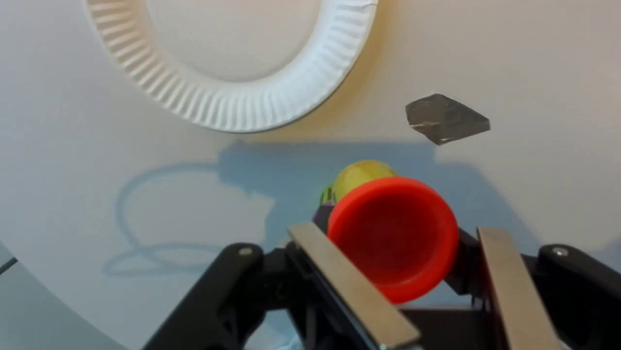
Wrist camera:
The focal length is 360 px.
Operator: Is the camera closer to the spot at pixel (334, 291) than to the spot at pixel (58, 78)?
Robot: yep
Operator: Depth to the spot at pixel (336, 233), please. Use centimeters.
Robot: 13.1 cm
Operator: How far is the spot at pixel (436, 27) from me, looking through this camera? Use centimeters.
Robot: 27.7 cm
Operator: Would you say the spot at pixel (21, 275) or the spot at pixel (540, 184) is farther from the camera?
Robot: the spot at pixel (21, 275)
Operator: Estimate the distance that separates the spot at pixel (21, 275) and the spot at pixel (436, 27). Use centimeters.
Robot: 77.5 cm
